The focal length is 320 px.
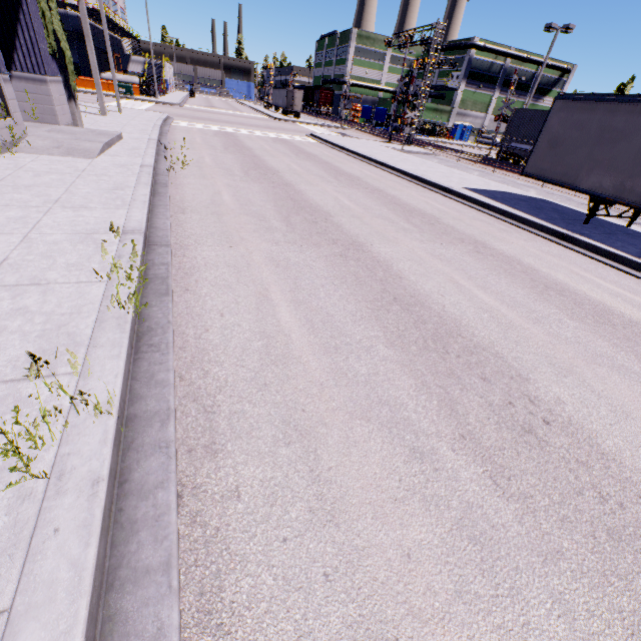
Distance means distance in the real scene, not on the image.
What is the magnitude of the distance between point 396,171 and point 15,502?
18.4 m

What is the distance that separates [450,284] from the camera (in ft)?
20.1

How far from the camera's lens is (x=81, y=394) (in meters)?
2.23

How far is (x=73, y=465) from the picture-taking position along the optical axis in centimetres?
216

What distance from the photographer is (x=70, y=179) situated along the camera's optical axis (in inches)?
295

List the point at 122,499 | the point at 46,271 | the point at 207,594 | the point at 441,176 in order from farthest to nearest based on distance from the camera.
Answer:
1. the point at 441,176
2. the point at 46,271
3. the point at 122,499
4. the point at 207,594

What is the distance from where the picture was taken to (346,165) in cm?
1686

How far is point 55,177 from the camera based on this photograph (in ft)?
24.5

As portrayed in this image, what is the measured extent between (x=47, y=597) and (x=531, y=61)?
273 ft

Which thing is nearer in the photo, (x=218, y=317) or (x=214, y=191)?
(x=218, y=317)

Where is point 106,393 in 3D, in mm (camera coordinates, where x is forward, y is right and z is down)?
(2674, -1784, 606)

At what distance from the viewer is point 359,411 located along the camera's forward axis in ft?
10.7

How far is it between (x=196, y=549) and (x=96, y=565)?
1.83ft

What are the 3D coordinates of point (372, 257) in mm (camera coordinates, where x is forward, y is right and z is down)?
(6719, 1081, -1312)

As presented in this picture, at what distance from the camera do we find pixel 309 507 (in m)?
2.42

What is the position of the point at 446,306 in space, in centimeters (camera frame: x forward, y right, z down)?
(536, 210, -23)

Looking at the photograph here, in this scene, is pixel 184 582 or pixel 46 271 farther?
pixel 46 271

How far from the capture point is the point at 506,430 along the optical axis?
331cm

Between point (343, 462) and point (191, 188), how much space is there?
29.7 ft

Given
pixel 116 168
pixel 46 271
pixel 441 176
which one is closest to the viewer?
pixel 46 271

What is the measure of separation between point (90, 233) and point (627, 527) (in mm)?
7457

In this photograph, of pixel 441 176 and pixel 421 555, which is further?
pixel 441 176

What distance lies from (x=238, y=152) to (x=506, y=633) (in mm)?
17768
